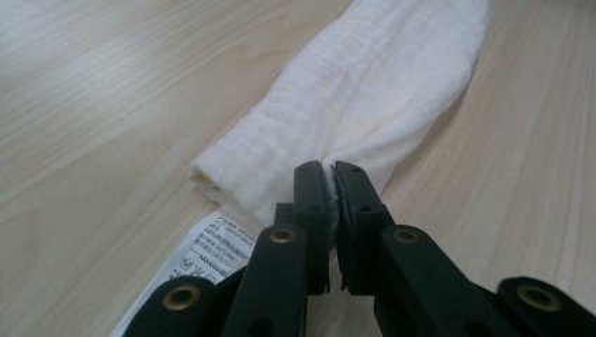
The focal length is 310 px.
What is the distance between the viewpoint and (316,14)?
0.193 meters

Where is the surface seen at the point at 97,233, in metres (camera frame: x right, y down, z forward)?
(-0.074, 0.024, 0.111)

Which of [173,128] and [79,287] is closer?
[79,287]

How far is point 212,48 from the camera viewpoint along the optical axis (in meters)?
0.170

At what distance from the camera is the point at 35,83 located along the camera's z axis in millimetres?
149

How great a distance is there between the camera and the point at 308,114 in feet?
0.439

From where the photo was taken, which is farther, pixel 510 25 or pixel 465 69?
pixel 510 25

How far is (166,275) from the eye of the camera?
105 mm

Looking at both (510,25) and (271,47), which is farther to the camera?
(510,25)

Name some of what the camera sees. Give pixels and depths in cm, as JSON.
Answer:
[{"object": "cloth", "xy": [366, 91], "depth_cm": 15.3}, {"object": "printed care label", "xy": [212, 249], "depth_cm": 9.3}]

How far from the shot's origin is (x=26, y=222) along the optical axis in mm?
112

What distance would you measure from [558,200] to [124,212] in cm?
17.9

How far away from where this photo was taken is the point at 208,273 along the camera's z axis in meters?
0.087

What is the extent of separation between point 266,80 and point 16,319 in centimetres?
13.4

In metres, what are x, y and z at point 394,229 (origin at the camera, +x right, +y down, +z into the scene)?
(0.023, 0.015, 0.073)

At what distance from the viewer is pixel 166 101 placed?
147 millimetres

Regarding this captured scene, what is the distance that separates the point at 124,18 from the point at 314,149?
0.149m

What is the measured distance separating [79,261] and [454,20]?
0.776 feet
